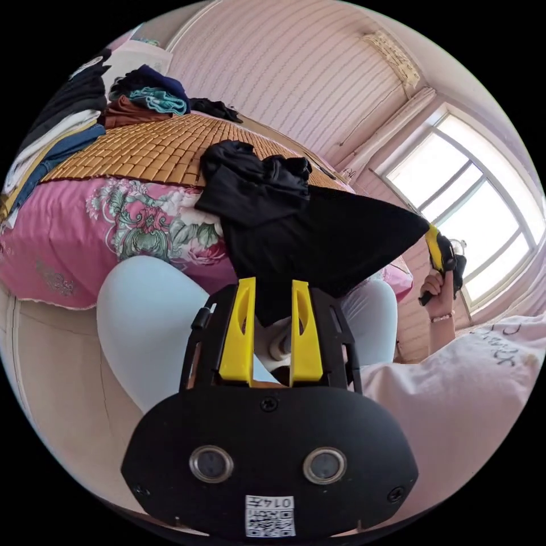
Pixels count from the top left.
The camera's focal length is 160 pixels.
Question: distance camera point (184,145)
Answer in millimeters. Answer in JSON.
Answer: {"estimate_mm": 266}

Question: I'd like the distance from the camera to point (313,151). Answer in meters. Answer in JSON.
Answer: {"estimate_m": 1.700}

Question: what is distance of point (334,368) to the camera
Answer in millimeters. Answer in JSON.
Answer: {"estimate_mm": 62}

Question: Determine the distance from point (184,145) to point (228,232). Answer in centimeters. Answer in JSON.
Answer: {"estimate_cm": 29.0}

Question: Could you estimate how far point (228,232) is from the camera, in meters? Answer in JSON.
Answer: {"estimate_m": 0.225}

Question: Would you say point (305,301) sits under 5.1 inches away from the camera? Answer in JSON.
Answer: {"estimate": true}

